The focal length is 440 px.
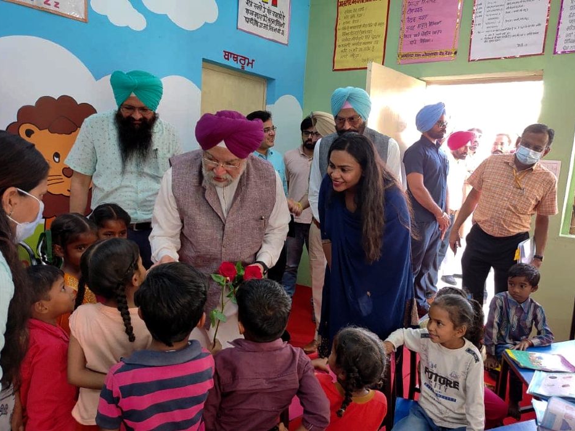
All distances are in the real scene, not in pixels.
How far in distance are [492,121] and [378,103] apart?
5.94ft

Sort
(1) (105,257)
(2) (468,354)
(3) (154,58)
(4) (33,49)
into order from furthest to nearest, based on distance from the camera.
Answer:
(3) (154,58) > (4) (33,49) > (2) (468,354) > (1) (105,257)

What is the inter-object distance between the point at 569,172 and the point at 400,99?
1612mm

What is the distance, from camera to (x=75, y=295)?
173 centimetres

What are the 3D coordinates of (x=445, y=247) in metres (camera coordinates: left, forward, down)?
(-1.57, 4.35, 0.32)

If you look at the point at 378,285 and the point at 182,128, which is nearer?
the point at 378,285

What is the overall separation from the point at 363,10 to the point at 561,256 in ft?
10.4

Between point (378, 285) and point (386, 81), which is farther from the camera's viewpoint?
point (386, 81)

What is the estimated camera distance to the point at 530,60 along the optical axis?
3.87 metres

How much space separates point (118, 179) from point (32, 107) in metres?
0.90

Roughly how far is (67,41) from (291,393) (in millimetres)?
2812

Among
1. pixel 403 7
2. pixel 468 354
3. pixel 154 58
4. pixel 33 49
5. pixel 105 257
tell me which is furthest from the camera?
pixel 403 7

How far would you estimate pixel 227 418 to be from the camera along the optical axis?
139 centimetres

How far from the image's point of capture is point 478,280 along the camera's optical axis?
334 centimetres

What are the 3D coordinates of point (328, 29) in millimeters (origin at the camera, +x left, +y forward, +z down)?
(-471, 4989, -2119)

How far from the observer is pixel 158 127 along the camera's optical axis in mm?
2690

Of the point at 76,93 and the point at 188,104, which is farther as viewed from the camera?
the point at 188,104

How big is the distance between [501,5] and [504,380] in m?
3.30

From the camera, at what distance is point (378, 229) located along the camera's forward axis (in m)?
2.03

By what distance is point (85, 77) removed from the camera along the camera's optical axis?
3125 millimetres

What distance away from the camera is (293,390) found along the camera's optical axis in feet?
4.64

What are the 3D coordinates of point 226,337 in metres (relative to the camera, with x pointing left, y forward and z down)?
(0.28, 2.01, 0.56)

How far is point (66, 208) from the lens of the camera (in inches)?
124
